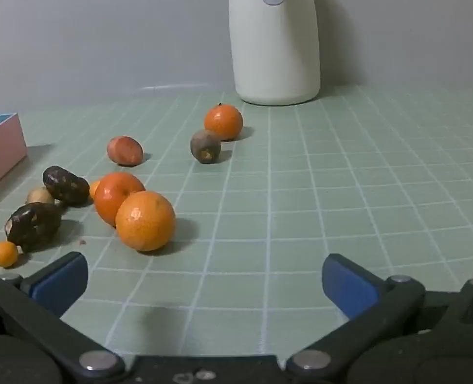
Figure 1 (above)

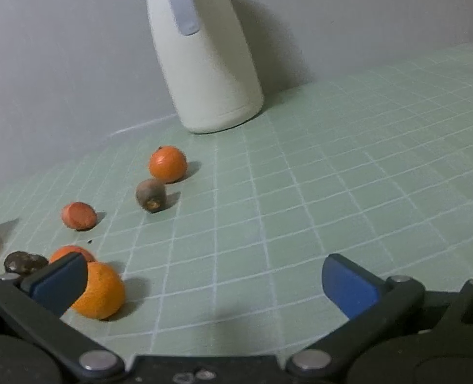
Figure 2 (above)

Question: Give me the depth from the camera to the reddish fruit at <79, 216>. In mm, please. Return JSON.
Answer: {"value_mm": 344}

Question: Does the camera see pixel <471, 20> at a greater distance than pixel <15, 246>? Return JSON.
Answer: {"value": true}

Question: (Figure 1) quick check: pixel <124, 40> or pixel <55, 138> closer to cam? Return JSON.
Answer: {"value": "pixel <55, 138>"}

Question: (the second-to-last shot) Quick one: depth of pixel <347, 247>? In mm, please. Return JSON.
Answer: {"value_mm": 220}

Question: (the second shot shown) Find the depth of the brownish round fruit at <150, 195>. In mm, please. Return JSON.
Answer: {"value_mm": 332}

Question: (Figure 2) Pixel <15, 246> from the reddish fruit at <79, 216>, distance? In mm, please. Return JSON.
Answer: {"value_mm": 104}

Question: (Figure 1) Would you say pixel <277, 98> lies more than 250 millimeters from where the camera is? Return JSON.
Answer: {"value": true}

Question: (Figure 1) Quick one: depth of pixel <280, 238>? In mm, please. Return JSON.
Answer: {"value_mm": 235}

